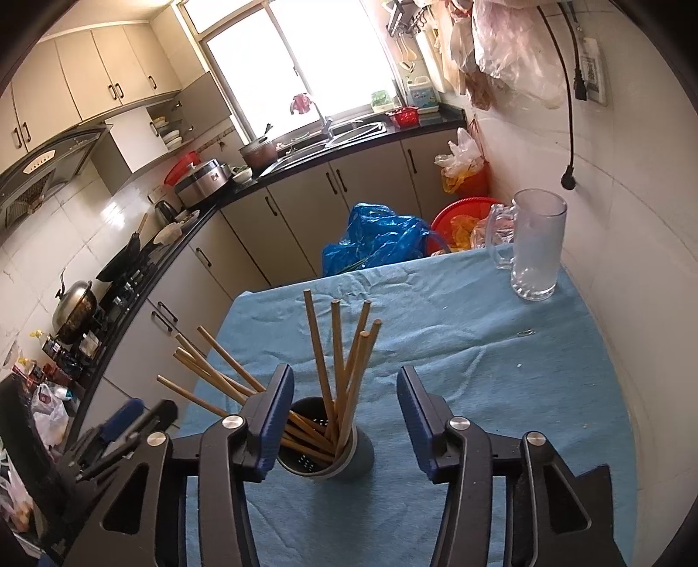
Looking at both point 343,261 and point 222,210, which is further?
point 222,210

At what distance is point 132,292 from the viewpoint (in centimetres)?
92.4

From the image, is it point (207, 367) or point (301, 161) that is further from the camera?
point (301, 161)

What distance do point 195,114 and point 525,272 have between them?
216.9cm

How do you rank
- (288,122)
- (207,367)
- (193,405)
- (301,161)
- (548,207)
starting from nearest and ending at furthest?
(207,367) → (548,207) → (193,405) → (301,161) → (288,122)

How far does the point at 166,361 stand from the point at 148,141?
4.345 ft

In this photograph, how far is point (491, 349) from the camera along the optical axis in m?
0.316

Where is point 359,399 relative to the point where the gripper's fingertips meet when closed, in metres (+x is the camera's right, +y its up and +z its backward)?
(0.019, -0.095, -0.212)

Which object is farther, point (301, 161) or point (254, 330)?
point (301, 161)

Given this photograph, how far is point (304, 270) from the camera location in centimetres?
172.2

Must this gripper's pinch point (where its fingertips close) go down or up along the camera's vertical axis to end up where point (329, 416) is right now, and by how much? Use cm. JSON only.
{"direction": "down", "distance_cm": 6.3}

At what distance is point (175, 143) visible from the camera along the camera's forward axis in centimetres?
139.9

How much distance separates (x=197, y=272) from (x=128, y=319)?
478 millimetres

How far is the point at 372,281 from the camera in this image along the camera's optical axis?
0.492 metres

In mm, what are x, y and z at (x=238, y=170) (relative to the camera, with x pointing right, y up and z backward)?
(-755, 933, -1640)

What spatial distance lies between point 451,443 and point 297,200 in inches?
56.96

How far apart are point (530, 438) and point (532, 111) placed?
722 millimetres

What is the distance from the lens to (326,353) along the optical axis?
416 mm

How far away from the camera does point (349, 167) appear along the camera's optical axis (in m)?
1.204

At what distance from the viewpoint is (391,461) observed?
268mm

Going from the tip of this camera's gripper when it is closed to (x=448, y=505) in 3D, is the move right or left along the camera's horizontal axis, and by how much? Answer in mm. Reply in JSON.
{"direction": "right", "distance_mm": 27}

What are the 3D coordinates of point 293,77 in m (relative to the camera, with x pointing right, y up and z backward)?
(-0.343, 1.503, -1.312)

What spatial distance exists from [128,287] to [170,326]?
283 mm

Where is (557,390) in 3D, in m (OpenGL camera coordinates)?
(0.262, -0.109, -0.239)

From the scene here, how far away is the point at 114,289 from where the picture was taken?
3.026 feet

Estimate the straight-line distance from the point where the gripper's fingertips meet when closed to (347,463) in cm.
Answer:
13.9

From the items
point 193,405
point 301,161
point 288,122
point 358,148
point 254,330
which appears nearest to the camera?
point 193,405
